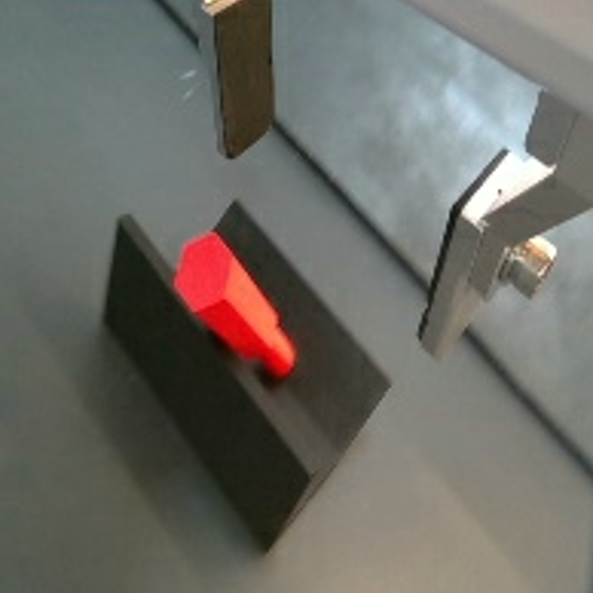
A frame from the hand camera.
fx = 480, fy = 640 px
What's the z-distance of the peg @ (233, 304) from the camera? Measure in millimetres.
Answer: 171
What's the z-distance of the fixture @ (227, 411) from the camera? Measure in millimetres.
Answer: 197
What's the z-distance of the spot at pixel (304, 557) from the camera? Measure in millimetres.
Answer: 213
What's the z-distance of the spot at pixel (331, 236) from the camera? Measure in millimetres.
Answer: 377
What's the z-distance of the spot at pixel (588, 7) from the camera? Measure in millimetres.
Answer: 63
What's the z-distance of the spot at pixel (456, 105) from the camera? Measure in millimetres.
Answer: 412
